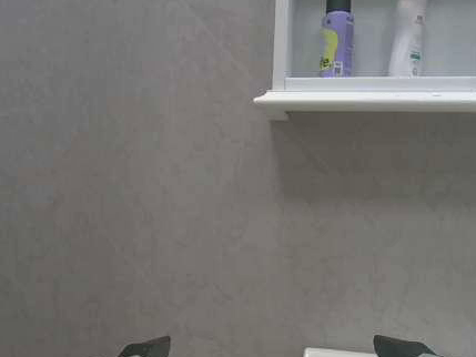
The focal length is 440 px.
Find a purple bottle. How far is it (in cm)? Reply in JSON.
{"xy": [338, 22], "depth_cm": 57.9}
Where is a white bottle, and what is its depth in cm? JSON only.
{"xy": [407, 50], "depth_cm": 58.1}
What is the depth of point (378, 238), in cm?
66.7
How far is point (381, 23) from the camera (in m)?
0.63
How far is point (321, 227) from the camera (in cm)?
68.3
